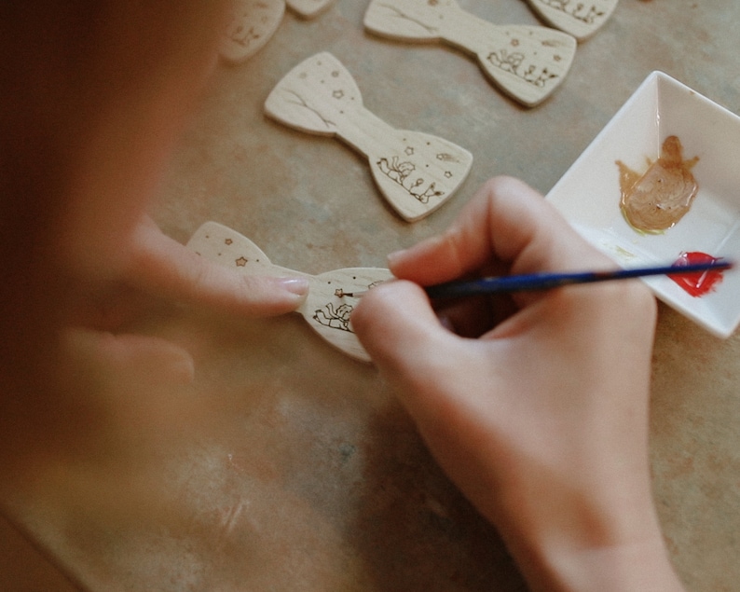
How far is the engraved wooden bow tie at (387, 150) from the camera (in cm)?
58.4
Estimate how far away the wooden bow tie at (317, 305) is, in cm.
55.4
